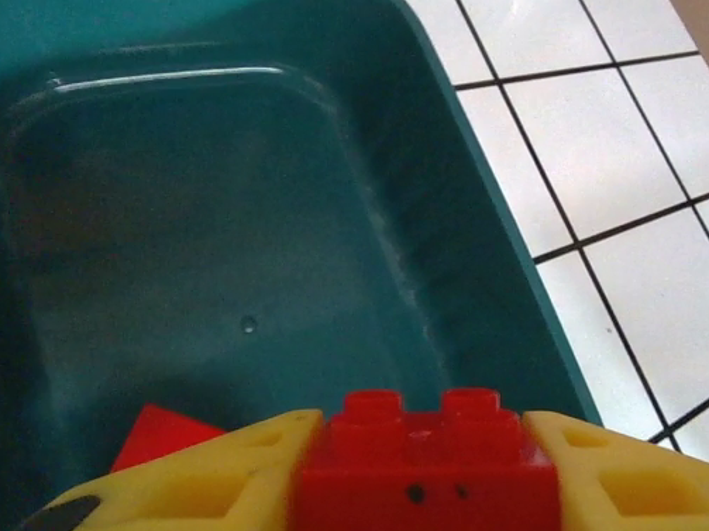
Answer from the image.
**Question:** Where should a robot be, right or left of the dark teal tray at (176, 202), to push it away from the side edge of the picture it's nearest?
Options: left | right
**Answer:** left

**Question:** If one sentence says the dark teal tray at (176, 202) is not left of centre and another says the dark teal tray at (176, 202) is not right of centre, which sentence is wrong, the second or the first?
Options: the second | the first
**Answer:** the first

